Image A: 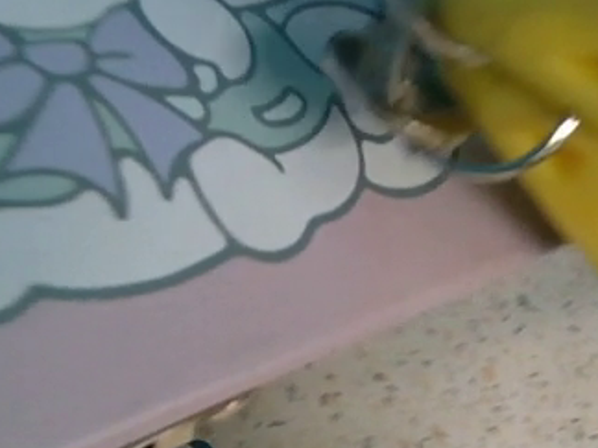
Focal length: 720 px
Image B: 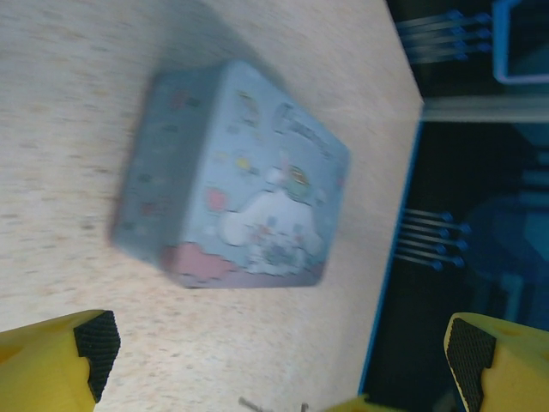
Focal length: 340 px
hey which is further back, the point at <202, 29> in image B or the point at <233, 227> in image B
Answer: the point at <202, 29> in image B
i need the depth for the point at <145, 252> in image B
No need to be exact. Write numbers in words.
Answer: nineteen centimetres
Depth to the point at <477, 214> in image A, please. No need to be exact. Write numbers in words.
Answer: seven centimetres
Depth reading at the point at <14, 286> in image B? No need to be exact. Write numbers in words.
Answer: eighteen centimetres
